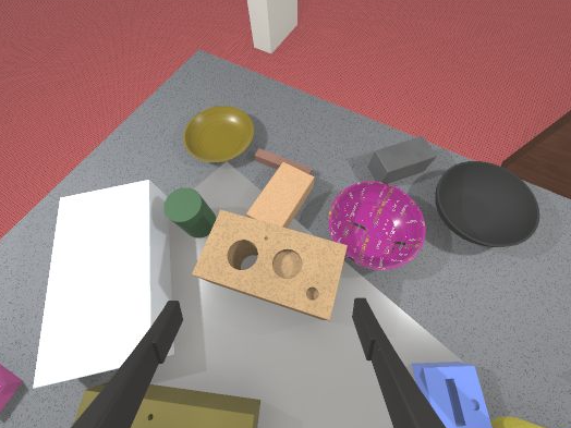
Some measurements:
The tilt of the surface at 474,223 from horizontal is 0°.
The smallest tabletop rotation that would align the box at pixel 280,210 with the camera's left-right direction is 59°.
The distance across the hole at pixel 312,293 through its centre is 0.5 inches.
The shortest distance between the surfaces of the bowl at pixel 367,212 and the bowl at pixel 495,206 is 1.1 inches.
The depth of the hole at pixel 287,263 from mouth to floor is 0.4 inches.
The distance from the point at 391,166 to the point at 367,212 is 3.0 inches.
